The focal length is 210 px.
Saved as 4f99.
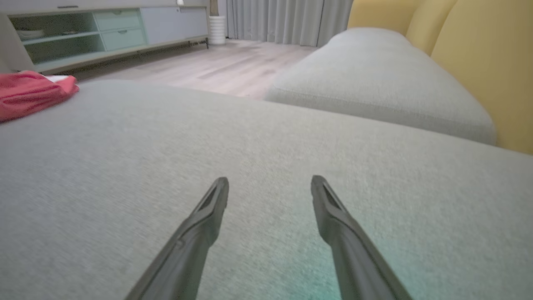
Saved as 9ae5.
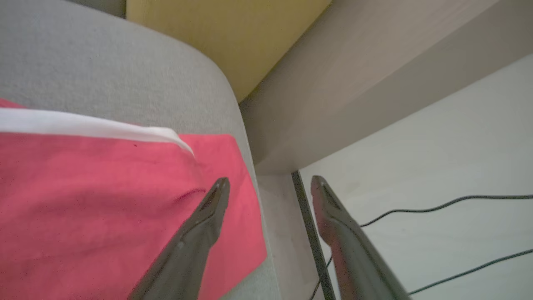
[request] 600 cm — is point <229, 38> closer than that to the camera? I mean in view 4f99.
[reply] yes
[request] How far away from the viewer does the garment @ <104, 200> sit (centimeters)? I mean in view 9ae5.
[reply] 14.7
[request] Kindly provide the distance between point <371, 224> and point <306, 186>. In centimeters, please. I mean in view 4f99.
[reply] 5.4
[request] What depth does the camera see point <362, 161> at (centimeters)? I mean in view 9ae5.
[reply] 63.7
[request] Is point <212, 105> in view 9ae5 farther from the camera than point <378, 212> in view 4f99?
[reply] yes
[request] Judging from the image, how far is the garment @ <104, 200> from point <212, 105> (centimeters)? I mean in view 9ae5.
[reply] 19.7
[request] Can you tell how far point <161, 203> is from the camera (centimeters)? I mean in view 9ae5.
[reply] 17.0
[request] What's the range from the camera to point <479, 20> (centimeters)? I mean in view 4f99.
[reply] 67.4
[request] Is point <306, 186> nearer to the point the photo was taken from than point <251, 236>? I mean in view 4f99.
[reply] no
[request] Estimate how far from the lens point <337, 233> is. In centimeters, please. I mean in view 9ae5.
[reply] 7.7
